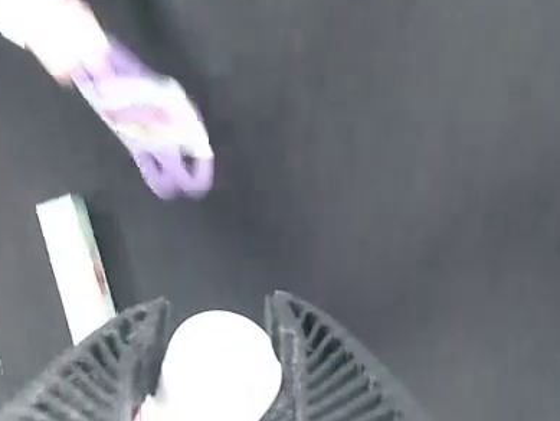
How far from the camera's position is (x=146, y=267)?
0.910 feet

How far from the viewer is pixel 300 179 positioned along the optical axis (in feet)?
0.893

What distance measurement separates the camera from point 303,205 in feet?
0.892

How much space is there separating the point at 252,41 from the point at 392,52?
58mm

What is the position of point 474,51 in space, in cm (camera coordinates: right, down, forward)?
(7.7, -6.3, 26.7)

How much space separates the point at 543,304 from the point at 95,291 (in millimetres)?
178

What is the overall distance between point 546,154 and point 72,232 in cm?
19.2

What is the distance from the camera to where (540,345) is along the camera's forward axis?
25.7 centimetres

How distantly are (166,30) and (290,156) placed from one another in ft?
0.250

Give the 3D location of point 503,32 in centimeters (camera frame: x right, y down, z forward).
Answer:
(8.8, -7.0, 26.6)

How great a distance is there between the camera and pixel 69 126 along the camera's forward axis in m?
0.281

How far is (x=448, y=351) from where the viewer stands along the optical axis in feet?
0.857

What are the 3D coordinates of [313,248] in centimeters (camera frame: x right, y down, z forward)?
(1.4, 1.6, 27.1)

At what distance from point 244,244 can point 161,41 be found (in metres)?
0.094

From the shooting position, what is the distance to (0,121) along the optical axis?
0.284 meters

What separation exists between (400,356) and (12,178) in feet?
0.600

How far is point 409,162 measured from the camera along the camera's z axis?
268 millimetres

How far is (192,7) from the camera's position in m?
0.279
